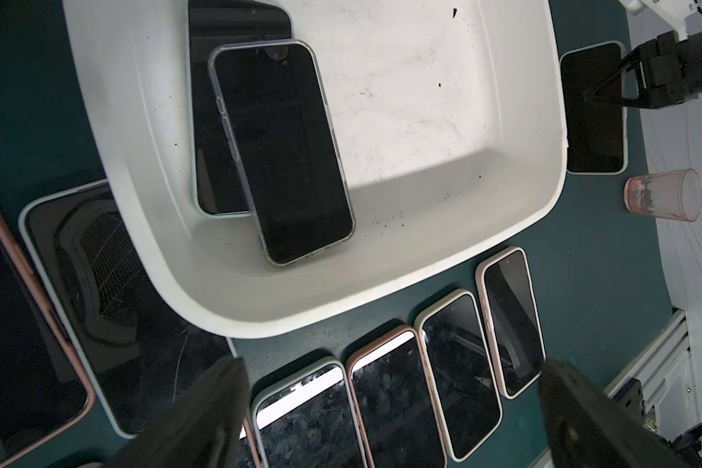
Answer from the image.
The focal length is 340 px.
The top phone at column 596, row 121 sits 16.0 in from the gripper's fingertips.
